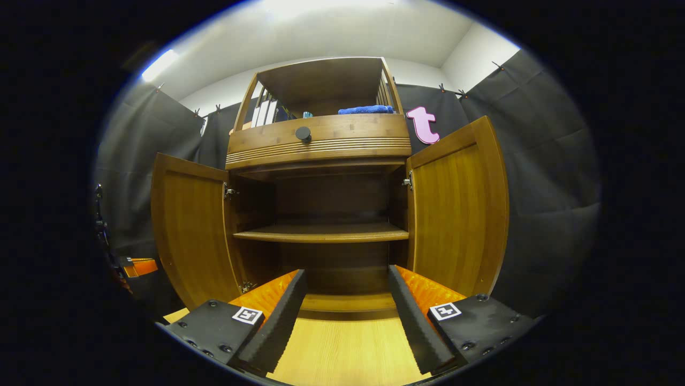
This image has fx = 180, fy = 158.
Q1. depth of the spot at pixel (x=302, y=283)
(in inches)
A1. I'd estimate 5.1 inches.

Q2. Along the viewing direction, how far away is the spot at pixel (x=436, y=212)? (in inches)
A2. It's roughly 12.0 inches from the lens.

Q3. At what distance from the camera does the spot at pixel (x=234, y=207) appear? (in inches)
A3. It's roughly 19.3 inches from the lens.

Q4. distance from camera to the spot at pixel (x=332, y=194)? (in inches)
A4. The spot at pixel (x=332, y=194) sits about 31.4 inches away.

